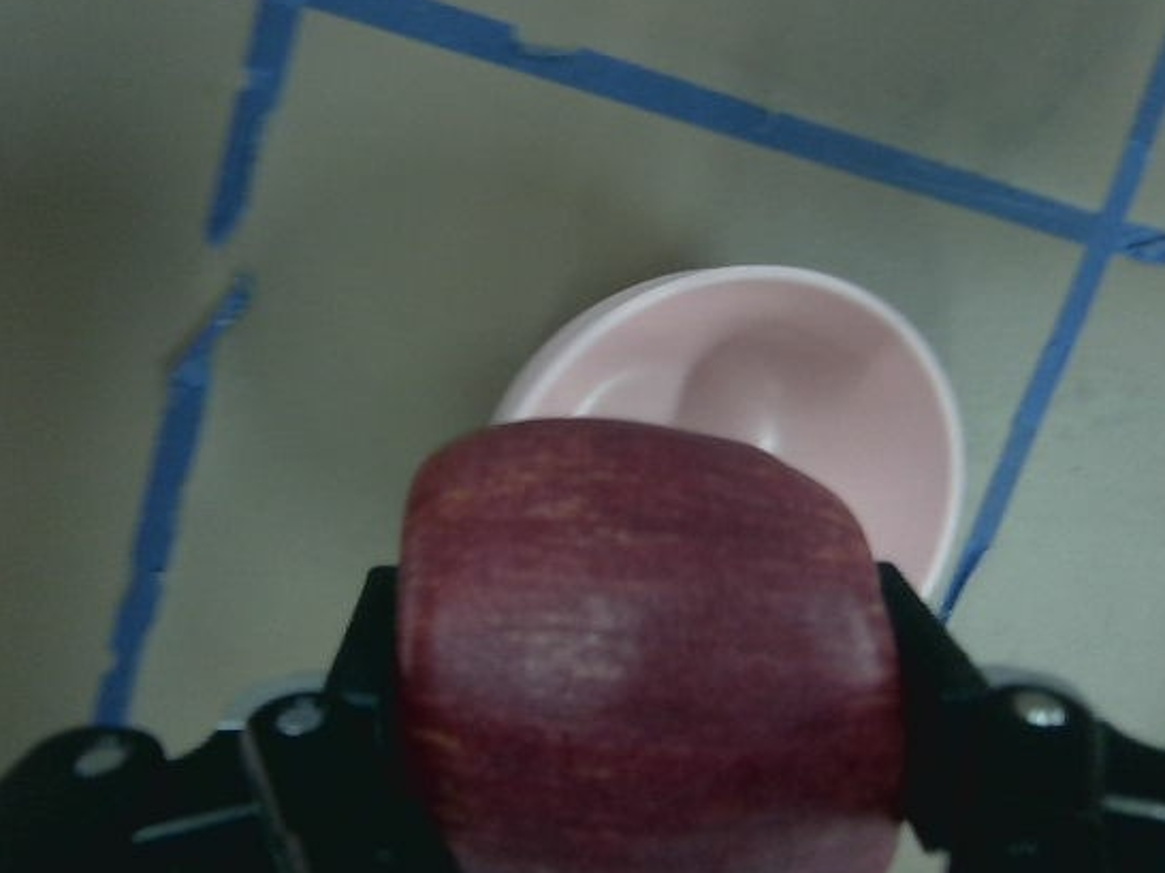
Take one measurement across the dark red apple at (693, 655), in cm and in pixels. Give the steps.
Actual size ≈ 6.3 cm
Edges: (400, 655), (892, 655)
Size in the image = 892 − 400 = 492 px
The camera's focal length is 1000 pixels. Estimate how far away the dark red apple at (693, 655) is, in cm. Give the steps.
Distance = focal length × actual size / size in the image = 1000 × 6.3 / 492 = 12.8 cm
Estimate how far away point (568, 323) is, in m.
0.26
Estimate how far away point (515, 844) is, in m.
0.12
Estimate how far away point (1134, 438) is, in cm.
32.3
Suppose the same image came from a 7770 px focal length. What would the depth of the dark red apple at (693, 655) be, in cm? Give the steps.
Distance = focal length × actual size / size in the image = 7770 × 6.3 / 492 = 99.5 cm
